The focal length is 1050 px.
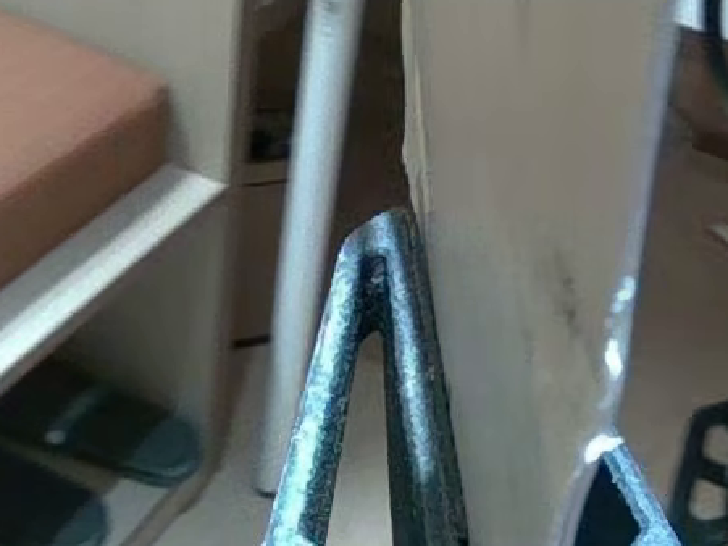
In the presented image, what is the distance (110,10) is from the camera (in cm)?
89.2

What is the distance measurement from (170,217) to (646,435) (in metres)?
0.78

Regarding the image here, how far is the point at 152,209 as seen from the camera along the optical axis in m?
0.90

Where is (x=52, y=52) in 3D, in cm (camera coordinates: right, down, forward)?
(-26.8, -18.7, 89.0)

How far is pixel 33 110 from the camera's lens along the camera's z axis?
0.81 m

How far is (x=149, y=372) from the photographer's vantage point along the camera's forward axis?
113.5cm

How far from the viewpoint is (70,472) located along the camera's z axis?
1.10m

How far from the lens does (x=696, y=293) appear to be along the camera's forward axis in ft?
5.45

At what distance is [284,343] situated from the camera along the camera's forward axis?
3.483 ft

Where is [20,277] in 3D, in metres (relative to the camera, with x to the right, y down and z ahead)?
(-0.266, 0.005, 0.798)

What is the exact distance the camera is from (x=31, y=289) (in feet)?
2.60

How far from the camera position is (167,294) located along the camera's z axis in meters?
1.06

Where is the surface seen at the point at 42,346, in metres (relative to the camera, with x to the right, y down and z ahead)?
(-0.238, 0.056, 0.763)
